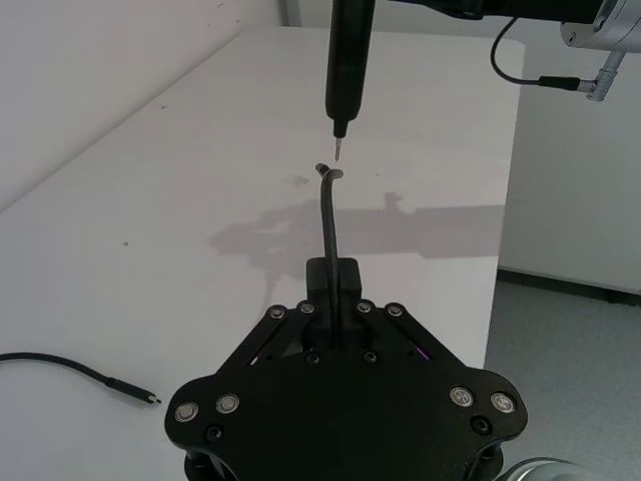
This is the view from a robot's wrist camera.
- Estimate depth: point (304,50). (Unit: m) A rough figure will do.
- 0.75 m
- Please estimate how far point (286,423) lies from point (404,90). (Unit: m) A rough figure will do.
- 0.57 m
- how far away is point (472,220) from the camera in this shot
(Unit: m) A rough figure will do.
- 0.38 m
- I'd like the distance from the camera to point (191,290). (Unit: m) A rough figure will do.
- 0.32 m
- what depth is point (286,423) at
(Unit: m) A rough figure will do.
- 0.10 m
